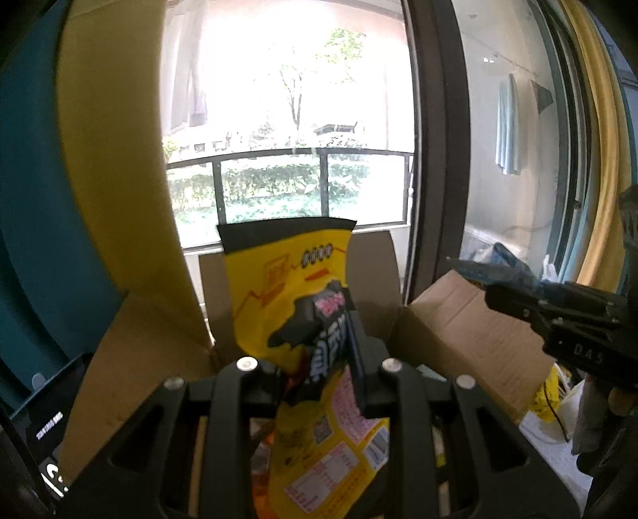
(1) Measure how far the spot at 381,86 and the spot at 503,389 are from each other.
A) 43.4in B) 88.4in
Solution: B
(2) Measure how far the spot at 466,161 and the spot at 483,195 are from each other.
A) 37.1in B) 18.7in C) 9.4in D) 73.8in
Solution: D
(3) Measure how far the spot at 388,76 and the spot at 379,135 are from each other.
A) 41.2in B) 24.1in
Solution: B
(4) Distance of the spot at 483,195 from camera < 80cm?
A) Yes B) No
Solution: B
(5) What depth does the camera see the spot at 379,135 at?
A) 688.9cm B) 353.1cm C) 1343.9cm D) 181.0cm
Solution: D
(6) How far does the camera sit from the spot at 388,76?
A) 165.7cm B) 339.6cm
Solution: A
